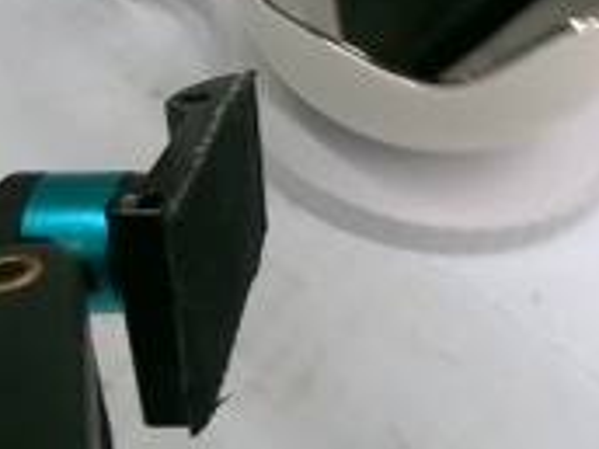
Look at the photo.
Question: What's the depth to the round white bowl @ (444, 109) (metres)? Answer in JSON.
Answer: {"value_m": 0.210}

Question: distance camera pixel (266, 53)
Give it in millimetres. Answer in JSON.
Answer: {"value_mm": 234}

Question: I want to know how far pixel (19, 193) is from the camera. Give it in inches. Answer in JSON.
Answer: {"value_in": 3.6}

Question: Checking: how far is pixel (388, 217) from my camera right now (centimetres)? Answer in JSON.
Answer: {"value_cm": 24.6}

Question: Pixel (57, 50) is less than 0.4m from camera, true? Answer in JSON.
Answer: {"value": true}

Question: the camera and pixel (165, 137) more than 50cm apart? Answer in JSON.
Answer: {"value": false}

